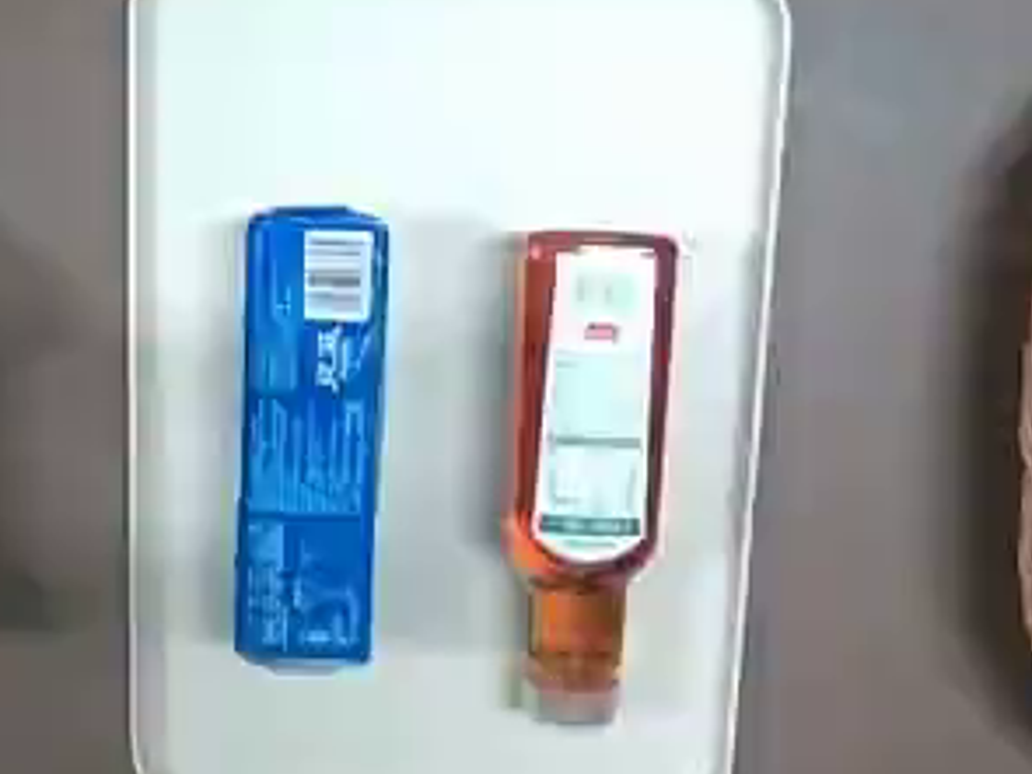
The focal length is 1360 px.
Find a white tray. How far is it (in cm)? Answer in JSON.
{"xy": [463, 89], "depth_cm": 55.1}
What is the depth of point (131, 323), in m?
0.568
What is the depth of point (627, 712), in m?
0.600
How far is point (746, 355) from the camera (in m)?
0.570
